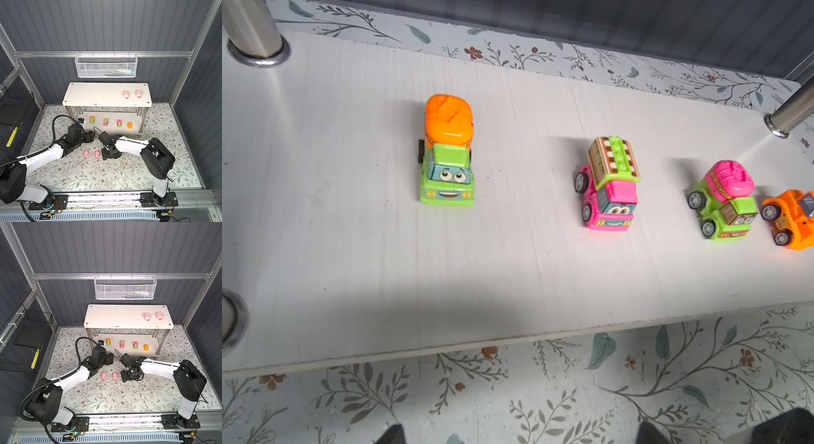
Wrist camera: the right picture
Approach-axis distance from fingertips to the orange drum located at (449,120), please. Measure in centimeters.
11 centimeters

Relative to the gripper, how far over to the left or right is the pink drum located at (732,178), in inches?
Right 6 inches

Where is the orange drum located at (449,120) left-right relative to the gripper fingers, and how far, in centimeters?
Left 3 centimeters

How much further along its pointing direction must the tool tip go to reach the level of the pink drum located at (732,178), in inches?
6 inches

